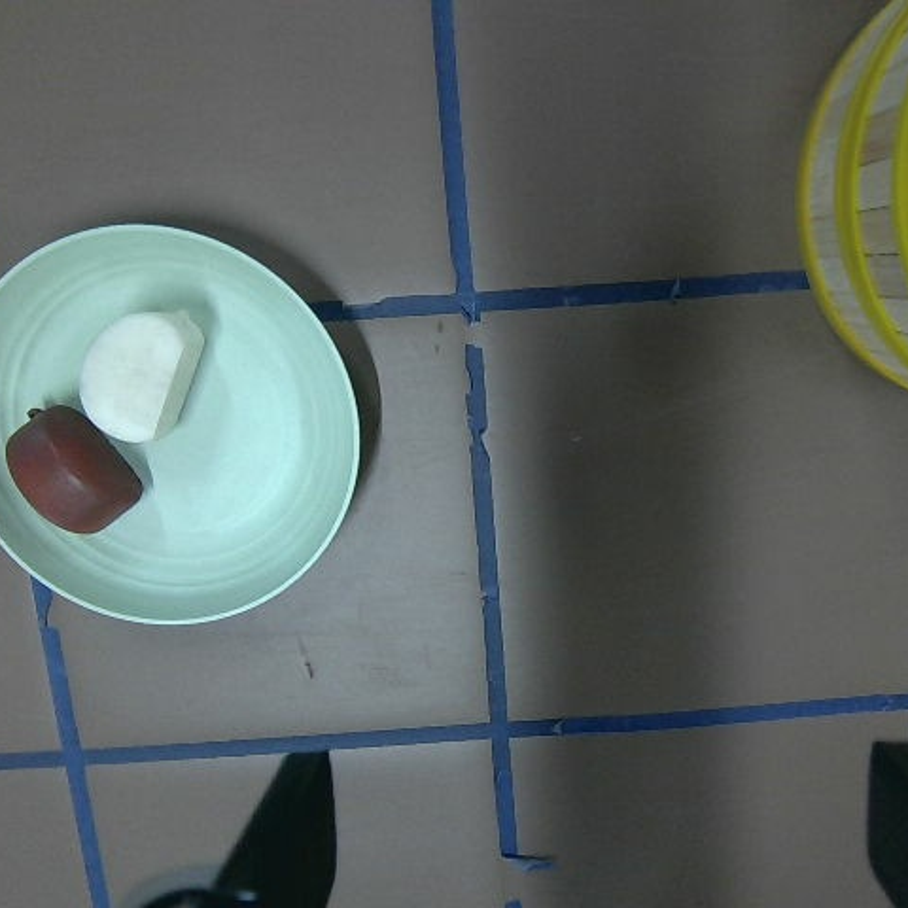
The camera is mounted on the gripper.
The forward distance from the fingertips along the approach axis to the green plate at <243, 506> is 12.0 in.
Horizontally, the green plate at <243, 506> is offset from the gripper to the left.
